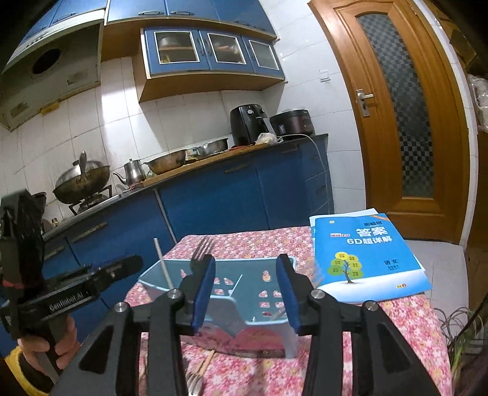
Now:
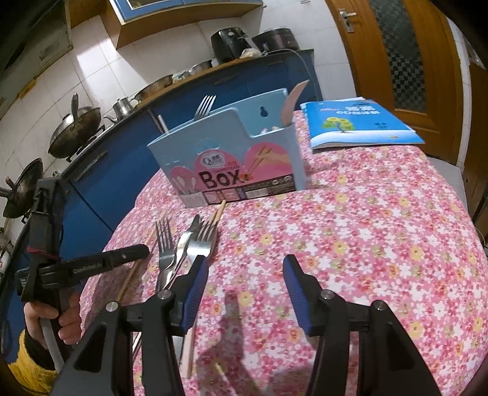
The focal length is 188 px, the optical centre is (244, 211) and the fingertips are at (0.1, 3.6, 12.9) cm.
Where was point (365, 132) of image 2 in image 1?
[373, 281]
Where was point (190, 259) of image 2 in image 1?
out of view
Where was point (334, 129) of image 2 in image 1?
[341, 278]
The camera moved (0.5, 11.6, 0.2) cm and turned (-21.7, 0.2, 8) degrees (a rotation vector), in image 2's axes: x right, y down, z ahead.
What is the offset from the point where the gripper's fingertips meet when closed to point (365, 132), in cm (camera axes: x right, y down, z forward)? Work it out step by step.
Same point in image 1: (373, 281)
Lens distortion: too large to triangulate
Estimated depth ≈ 23.1 cm
Right of the camera ≈ 19.1 cm
Down from the camera ≈ -12.5 cm
From the fingertips = (right, down, depth) - fingertips = (19.1, -12.5, 23.1) - (0.1, 3.6, 12.9) = (19.0, -16.1, 10.2) cm
Between the fingers? no
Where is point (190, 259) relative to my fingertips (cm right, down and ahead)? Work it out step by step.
Same point in image 1: out of view, so can't triangulate
Estimated depth ≈ 17.7 cm
Right of the camera ≈ -5.3 cm
Down from the camera ≈ 4.7 cm
From the fingertips = (right, down, depth) - fingertips = (-5.3, 4.7, 17.7) - (0.1, 3.6, 12.9) = (-5.4, 1.1, 4.8) cm
Between the fingers? no
